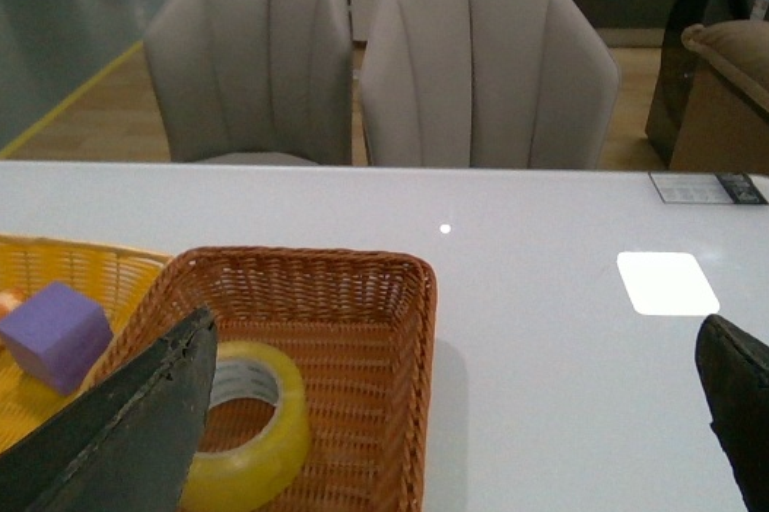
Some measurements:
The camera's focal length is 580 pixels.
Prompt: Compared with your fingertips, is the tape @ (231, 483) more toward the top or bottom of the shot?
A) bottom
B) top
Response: A

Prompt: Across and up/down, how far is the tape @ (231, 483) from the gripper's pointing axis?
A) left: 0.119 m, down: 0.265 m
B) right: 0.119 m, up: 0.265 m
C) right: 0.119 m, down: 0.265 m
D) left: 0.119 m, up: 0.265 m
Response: A

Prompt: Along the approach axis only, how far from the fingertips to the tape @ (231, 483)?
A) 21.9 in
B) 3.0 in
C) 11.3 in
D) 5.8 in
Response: D

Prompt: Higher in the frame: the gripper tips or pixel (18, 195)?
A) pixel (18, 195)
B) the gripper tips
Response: A

